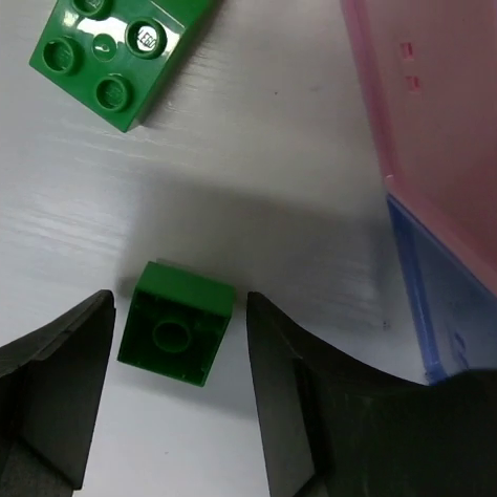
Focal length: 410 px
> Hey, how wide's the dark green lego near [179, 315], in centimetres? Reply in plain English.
From the image, the width of the dark green lego near [179, 315] is estimated at 3.1 centimetres.
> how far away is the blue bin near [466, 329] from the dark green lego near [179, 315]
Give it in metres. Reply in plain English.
The distance of the dark green lego near [179, 315] from the blue bin near [466, 329] is about 0.078 metres.
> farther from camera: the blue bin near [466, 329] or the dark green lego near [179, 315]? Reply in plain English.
Seen from the camera, of the blue bin near [466, 329] and the dark green lego near [179, 315] the further one is the dark green lego.
